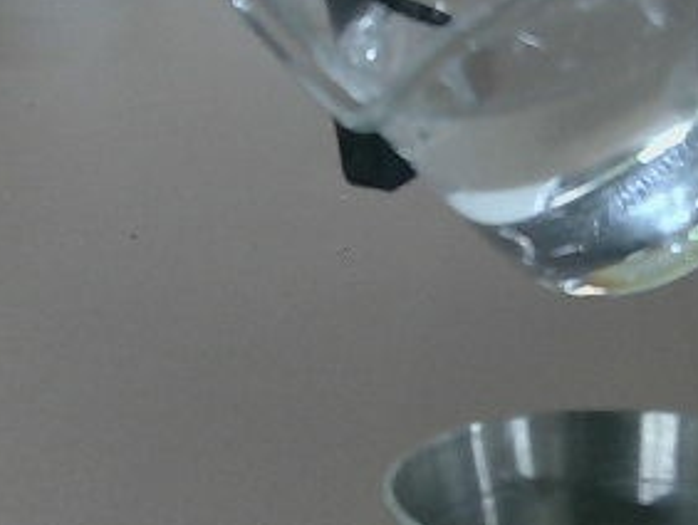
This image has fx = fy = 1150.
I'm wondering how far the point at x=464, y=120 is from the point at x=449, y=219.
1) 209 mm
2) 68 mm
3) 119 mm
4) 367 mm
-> 4
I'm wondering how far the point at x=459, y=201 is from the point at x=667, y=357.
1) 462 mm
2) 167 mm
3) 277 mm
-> 3
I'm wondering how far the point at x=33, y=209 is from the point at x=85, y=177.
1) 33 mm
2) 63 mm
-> 1
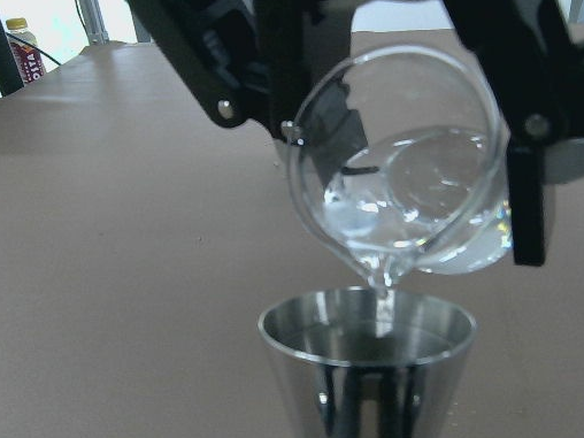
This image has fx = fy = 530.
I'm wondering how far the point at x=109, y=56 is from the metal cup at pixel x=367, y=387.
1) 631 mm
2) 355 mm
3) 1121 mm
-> 3
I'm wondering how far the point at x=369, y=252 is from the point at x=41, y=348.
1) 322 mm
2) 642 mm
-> 1
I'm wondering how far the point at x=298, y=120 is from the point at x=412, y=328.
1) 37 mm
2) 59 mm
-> 2
